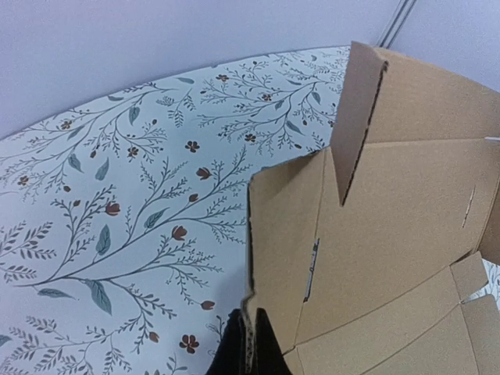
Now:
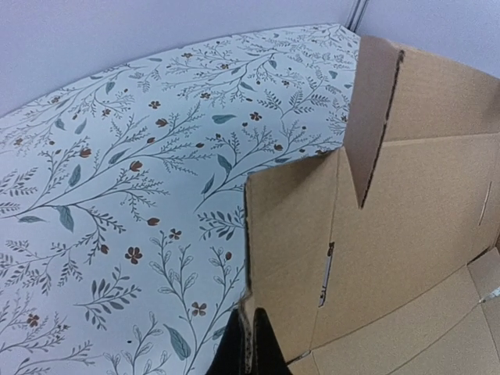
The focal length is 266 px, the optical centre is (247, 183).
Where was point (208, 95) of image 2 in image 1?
[254, 138]
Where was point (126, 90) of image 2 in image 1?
[154, 121]
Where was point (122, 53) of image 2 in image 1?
[147, 69]
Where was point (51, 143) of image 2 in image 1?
[67, 189]
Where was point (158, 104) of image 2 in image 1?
[196, 146]
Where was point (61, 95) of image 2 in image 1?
[73, 119]
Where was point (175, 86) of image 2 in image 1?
[214, 121]
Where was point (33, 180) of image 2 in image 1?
[50, 240]
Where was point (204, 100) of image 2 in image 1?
[249, 144]
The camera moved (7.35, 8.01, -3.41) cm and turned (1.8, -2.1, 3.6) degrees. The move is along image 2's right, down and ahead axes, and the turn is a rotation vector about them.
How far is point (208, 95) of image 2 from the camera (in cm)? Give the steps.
In image 1: (254, 138)
Lens distortion: small
With the camera's turn undone = (254, 138) rotated by (-1.8, 2.1, -3.6) degrees = (261, 146)
Parallax in x = 261 − 208 = 53 px
Pixels from centre = 261 − 247 = 14 px
Depth = (focal length × move right − pixels from centre × move ahead) / parallax = (266 × 7.35 − 14 × (-3.41)) / 53 = (1955.1 − (-47.74)) / 53 = 2002.84 / 53 = 37.8 cm
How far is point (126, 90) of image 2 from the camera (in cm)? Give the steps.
In image 1: (154, 121)
Lens distortion: too large to triangulate
Depth by eye ≈ 35.8 cm
